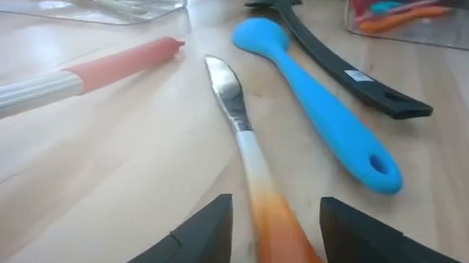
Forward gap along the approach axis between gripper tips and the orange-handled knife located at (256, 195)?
0.6 cm
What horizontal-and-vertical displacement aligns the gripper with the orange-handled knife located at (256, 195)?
0.7 cm to the left, 0.2 cm up
